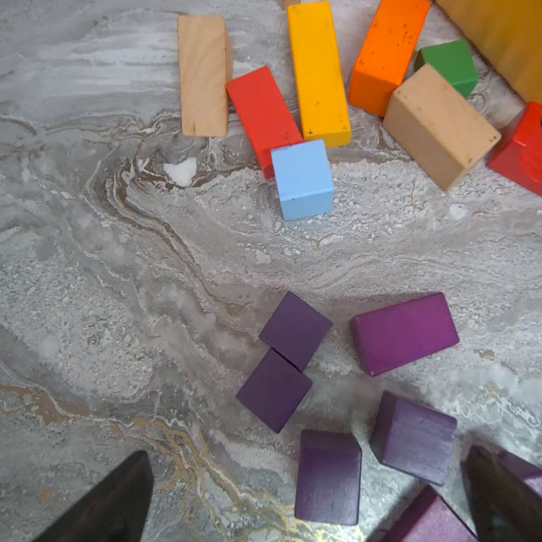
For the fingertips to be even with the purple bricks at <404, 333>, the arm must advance 7.9 cm.
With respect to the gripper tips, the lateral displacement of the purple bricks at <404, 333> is 5.1 cm to the right.
